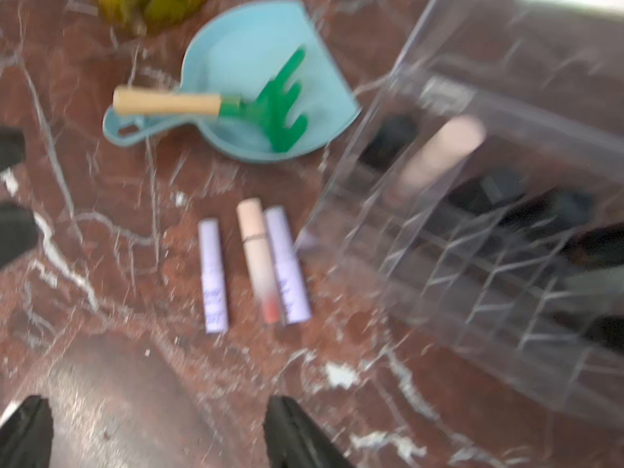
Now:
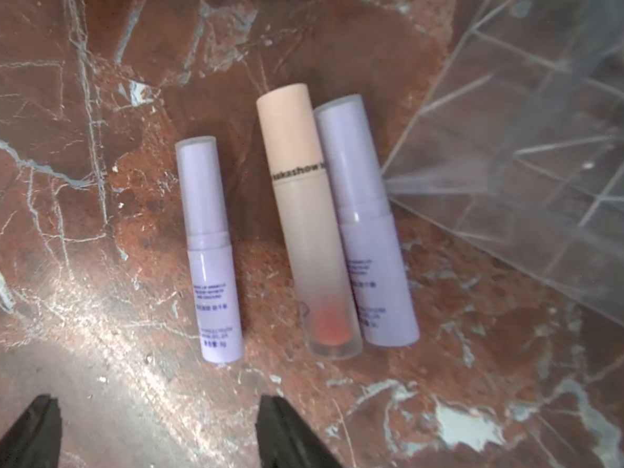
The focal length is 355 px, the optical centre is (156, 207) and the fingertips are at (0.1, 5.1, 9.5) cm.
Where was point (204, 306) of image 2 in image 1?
[208, 301]
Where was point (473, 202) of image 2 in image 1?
[335, 261]
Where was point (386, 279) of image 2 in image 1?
[295, 291]
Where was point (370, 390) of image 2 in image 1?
[294, 355]
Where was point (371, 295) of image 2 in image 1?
[287, 297]
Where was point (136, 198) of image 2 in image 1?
[174, 250]
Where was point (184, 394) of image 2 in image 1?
[195, 360]
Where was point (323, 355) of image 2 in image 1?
[269, 334]
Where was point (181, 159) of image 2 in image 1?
[200, 230]
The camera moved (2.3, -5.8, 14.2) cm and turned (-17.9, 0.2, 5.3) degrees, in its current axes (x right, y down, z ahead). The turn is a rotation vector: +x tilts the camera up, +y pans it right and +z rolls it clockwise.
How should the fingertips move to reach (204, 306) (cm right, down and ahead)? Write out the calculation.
Same point in image 1: (208, 301)
Lens distortion: small
With the camera's turn undone = (208, 301) rotated by (17.9, -0.2, -5.3) degrees = (208, 183)
Shift in y = 183 - 306 = -123 px
Pixels from centre = 183 - 207 = -24 px
Depth = (focal length · move down - pixels from centre · move ahead) / shift = (355 · (-5.8) - (-24) · 14.2) / (-123) = (-2059 - (-340.8)) / (-123) = -1718.2 / (-123) = 14.0 cm
Right of the camera ≈ 1.9 cm
Down from the camera ≈ 3.6 cm
Offset = (right, down, depth) - fingertips = (1.9, 3.6, 14.0) - (0.1, 5.1, 9.5) = (1.8, -1.5, 4.5) cm
If I closed now, would that point be between the fingertips? no
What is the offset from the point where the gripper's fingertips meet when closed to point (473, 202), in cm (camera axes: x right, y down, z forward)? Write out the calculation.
Same point in image 1: (335, 261)
Lens distortion: small
With the camera's turn undone = (335, 261) rotated by (17.9, -0.2, -5.3) degrees = (334, 132)
Shift in x = 334 - 473 = -139 px
Pixels from centre = 334 - 156 = 178 px
Depth = (focal length · move right - pixels from centre · move ahead) / shift = (355 · 2.3 - 178 · 14.2) / (-139) = (816.5 - 2527.6) / (-139) = -1711.1 / (-139) = 12.3 cm
Right of the camera = (x - centre x) · depth / focal length = (473 - 156) · 12.3 / 355 = 11.0 cm
Down from the camera = (y - centre y) · depth / focal length = (202 - 207) · 12.3 / 355 = -0.2 cm
Offset = (right, down, depth) - fingertips = (11.0, -0.2, 12.3) - (0.1, 5.1, 9.5) = (10.9, -5.3, 2.8) cm
If I closed now, would that point be between the fingertips? no
